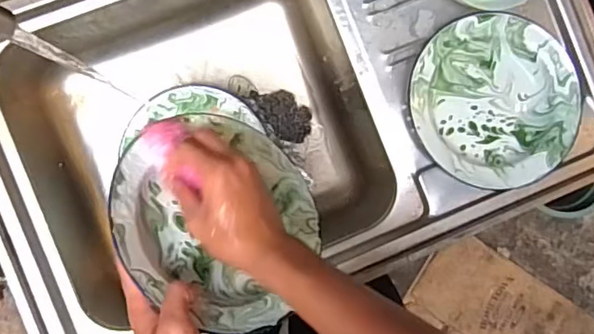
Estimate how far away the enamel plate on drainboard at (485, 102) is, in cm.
68.1
